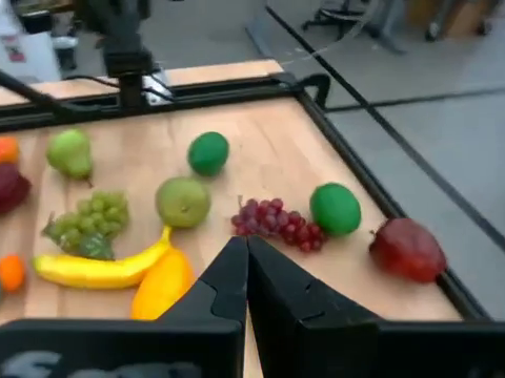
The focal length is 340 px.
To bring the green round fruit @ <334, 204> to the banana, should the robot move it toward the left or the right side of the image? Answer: left
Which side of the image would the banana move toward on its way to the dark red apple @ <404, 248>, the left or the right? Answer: right
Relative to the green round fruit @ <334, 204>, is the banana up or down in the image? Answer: down
